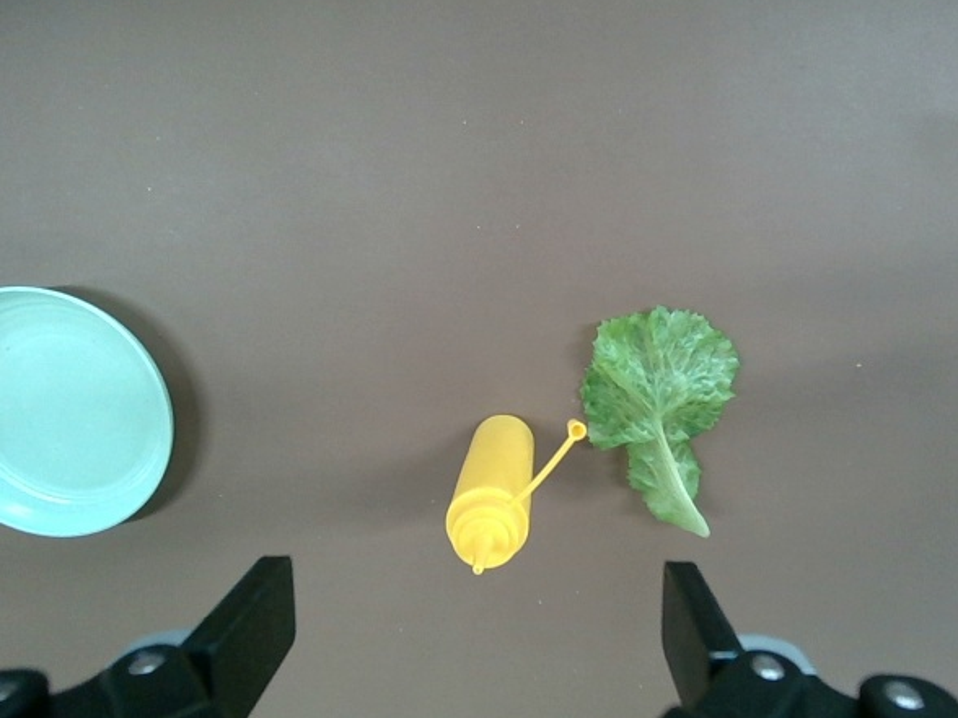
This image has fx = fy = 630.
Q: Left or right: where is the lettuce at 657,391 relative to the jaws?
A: Right, I think.
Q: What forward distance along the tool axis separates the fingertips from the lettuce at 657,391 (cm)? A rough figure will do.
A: 30 cm.
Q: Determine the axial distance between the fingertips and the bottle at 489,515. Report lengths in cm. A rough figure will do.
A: It's 18 cm.
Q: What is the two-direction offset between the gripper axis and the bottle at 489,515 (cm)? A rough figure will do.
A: Move the gripper 1 cm left and 5 cm down.
